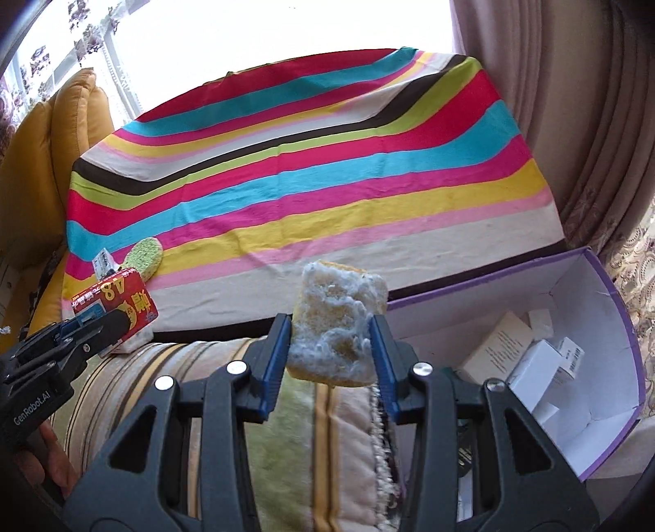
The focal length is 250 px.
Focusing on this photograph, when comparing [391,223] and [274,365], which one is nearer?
[274,365]

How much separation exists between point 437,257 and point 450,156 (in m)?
0.208

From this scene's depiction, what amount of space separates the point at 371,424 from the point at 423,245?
0.578 feet

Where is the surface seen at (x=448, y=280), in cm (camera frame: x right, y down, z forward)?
(11.0, 2.4, 21.8)

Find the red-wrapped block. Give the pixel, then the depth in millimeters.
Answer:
(123, 303), 115 millimeters

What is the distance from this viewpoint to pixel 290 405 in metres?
0.128

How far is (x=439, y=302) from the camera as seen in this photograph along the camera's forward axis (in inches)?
8.77

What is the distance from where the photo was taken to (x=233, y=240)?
28.9cm

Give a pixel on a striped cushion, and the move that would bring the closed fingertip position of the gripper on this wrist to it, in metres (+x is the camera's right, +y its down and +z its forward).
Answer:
(328, 430), offset (-0.003, 0.065, -0.010)

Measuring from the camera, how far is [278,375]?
85 millimetres

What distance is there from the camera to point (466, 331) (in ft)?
0.920

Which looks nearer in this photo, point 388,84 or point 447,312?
point 447,312

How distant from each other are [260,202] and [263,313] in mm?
165

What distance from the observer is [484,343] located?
22.1cm

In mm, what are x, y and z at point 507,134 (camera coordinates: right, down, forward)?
(266, -184, 280)

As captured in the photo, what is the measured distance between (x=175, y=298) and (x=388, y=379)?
0.262 metres

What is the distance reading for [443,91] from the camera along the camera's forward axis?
345 millimetres

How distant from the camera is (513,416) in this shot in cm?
4.8

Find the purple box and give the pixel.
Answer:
[606,311]

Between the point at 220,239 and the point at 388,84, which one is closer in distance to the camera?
the point at 220,239
